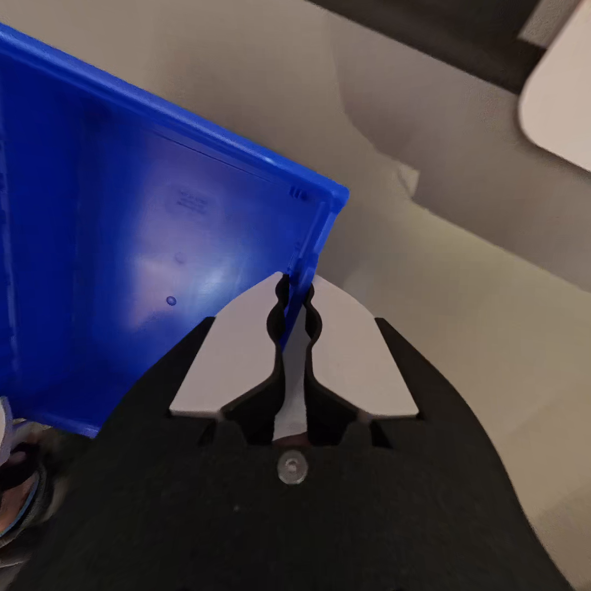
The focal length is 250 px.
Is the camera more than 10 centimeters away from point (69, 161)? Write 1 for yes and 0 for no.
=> 1
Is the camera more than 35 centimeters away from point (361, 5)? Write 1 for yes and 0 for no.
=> 0
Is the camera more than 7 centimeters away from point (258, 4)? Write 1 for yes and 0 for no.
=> 1
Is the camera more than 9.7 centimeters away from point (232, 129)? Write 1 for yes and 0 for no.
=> 1
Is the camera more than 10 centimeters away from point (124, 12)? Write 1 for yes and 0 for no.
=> 1
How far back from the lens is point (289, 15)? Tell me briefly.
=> Roughly 17.5 centimeters.
